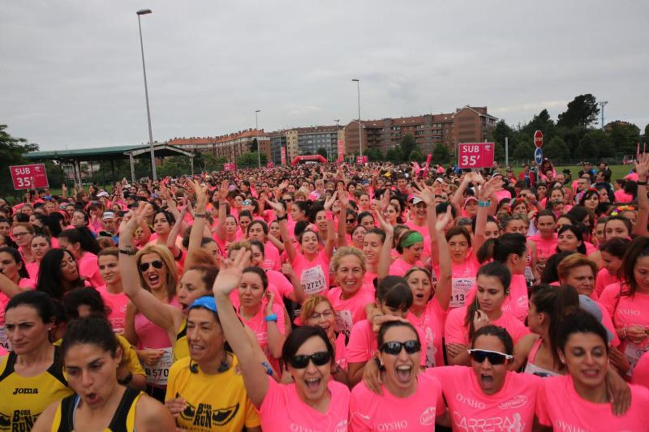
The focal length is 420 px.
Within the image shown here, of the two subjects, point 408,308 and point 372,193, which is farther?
point 372,193

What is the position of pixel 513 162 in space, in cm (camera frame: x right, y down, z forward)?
(2468, -698, 5434)

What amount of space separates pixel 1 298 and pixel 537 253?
21.9ft

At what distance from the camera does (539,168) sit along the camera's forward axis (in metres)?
14.2

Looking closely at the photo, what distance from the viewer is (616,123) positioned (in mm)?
63375

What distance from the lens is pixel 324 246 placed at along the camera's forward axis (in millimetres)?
6242

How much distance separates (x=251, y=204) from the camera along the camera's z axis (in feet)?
32.4

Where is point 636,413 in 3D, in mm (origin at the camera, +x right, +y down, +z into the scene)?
(1785, 1130, 2383)

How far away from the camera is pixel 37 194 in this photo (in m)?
16.2

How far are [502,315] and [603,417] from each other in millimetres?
1264

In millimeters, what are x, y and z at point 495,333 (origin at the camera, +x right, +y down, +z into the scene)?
(1125, 778, 2750)

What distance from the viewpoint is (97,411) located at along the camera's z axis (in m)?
2.37

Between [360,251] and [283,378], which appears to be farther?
[360,251]

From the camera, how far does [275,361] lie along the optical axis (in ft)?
12.1

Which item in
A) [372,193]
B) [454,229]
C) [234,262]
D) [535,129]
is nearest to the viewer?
[234,262]

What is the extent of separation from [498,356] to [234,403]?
171 cm

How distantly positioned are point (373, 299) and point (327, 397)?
1581 mm

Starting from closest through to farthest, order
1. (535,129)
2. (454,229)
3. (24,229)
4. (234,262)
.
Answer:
(234,262)
(454,229)
(24,229)
(535,129)

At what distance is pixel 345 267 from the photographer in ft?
13.7

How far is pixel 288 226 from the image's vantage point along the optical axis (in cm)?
808

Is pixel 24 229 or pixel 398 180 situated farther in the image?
pixel 398 180

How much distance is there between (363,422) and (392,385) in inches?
11.3

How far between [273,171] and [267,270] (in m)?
37.1
